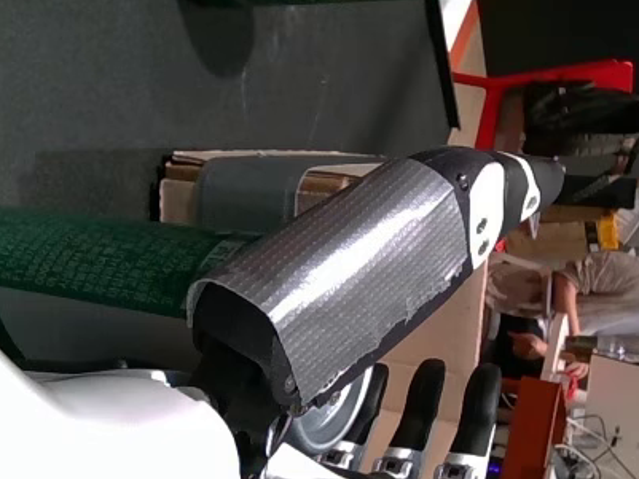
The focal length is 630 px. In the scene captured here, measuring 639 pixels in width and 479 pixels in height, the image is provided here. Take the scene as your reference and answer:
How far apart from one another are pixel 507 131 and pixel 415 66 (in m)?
1.308

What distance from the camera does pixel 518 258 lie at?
226.0cm

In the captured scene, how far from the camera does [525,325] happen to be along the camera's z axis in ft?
7.189

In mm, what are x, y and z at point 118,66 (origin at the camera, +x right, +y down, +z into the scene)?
(-75, -64, 248)

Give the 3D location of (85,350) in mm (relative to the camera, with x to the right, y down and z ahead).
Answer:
(-55, 26, 150)

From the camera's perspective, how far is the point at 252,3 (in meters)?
0.275

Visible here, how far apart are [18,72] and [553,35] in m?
3.297

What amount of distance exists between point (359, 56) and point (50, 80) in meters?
0.250

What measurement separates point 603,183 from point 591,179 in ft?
0.120

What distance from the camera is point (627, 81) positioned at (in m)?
1.645

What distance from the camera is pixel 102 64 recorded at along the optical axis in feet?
0.792

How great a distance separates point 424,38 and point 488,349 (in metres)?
1.835

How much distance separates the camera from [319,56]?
0.383 metres

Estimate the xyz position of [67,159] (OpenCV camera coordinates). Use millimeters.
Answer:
(-88, -27, 231)

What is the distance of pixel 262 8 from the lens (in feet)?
1.072

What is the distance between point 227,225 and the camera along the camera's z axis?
25.2cm

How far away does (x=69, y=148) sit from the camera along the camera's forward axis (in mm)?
231

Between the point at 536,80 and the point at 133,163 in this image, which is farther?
the point at 536,80

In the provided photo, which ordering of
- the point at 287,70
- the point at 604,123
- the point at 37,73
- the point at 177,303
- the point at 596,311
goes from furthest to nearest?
1. the point at 596,311
2. the point at 604,123
3. the point at 287,70
4. the point at 37,73
5. the point at 177,303

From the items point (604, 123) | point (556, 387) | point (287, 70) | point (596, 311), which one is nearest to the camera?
point (287, 70)

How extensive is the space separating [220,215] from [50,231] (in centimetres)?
9.6

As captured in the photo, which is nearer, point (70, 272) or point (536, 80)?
point (70, 272)
